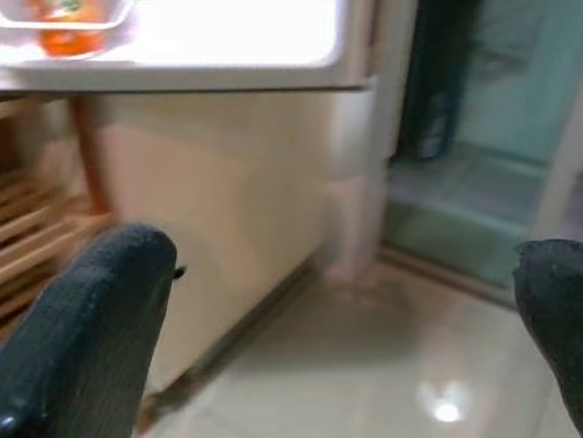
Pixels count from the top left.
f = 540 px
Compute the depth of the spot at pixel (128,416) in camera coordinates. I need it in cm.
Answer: Around 8.6 centimeters.
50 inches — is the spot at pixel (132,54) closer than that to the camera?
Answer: yes
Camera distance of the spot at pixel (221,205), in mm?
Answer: 887 millimeters, roughly.
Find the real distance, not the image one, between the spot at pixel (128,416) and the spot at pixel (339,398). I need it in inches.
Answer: Close to 38.6 inches.
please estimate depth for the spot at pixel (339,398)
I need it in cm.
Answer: Close to 101.1 centimeters.
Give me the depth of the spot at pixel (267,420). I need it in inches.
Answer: I'd estimate 38.2 inches.
